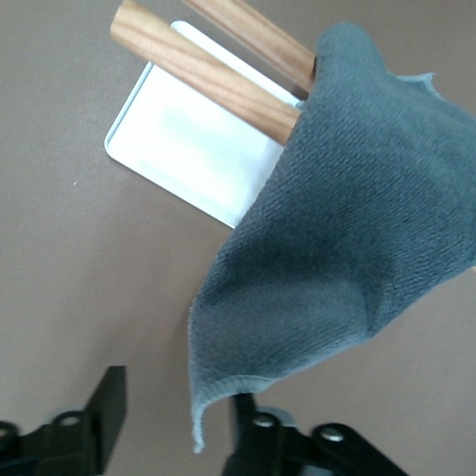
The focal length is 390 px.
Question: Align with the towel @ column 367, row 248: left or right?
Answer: Right.

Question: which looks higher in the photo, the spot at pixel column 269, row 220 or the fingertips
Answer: The spot at pixel column 269, row 220.

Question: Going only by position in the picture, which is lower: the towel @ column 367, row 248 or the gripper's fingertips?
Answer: The gripper's fingertips.

